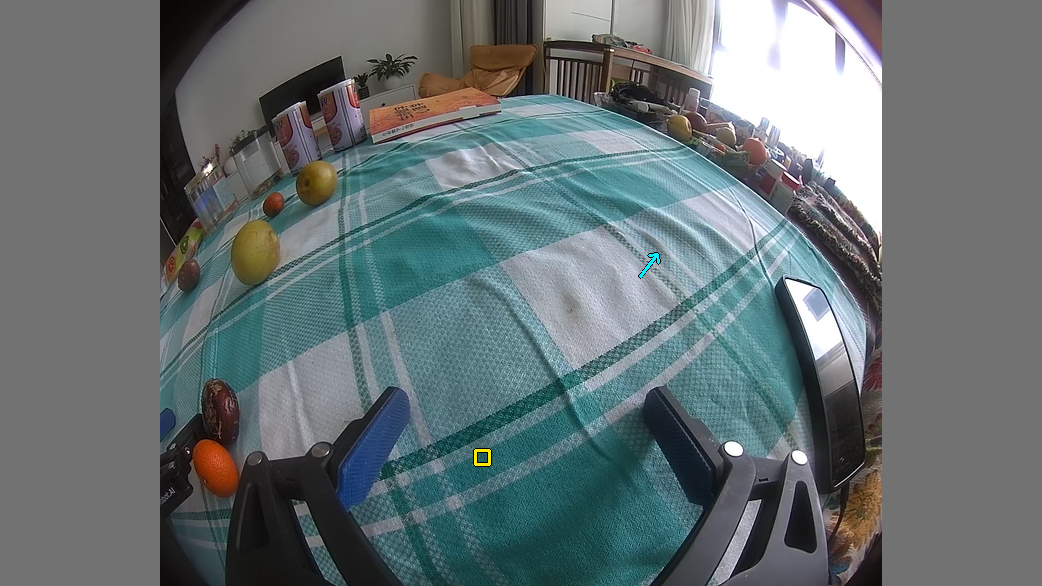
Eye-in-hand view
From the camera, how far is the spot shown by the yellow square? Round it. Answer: 10 cm
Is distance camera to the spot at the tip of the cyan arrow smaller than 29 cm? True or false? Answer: true
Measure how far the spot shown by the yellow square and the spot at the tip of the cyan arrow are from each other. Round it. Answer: 15 cm
